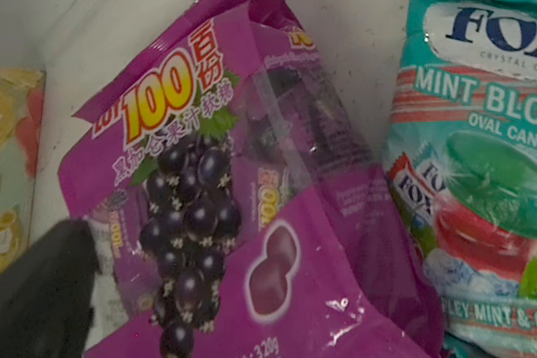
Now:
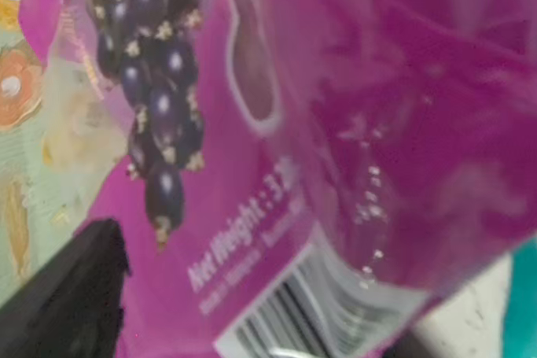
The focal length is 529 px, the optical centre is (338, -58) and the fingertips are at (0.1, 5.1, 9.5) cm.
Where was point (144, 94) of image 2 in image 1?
[175, 272]
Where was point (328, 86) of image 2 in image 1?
[321, 315]
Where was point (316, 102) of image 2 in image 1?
[312, 321]
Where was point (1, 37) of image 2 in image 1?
out of view
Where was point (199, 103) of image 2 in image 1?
[219, 292]
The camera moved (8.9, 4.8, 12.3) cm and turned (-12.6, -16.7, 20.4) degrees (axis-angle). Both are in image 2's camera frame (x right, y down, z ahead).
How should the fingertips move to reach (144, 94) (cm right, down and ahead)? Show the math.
In image 1: (175, 272)
Lens distortion: small
With the camera's turn undone = (175, 272) rotated by (12.6, 16.7, -20.4) degrees = (430, 131)
Disparity in x = 430 - 144 = 286 px
Pixels from centre = 430 - 338 = 92 px
Depth = (focal length * move right - pixels from centre * move ahead) / disparity = (529 * 8.9 - 92 * 12.3) / 286 = (4708.1 - 1131.6) / 286 = 3576.5 / 286 = 12.5 cm
Right of the camera ≈ -4.6 cm
Down from the camera ≈ 3.3 cm
Offset = (right, down, depth) - fingertips = (-4.6, 3.3, 12.5) - (0.1, 5.1, 9.5) = (-4.7, -1.8, 3.0) cm
Would the fingertips close on that exact spot? no
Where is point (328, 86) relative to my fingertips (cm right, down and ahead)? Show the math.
In image 1: (321, 315)
Lens distortion: small, but non-square pixels can throw off triangulation
Estimated depth ≈ 7.8 cm
Right of the camera = (x - centre x) * depth / focal length = (328 - 338) * 7.8 / 529 = -0.1 cm
Down from the camera = (y - centre y) * depth / focal length = (86 - (-58)) * 7.8 / 529 = 2.1 cm
Offset = (right, down, depth) - fingertips = (-0.1, 2.1, 7.8) - (0.1, 5.1, 9.5) = (-0.2, -3.0, -1.7) cm
Would the fingertips close on that exact spot? no
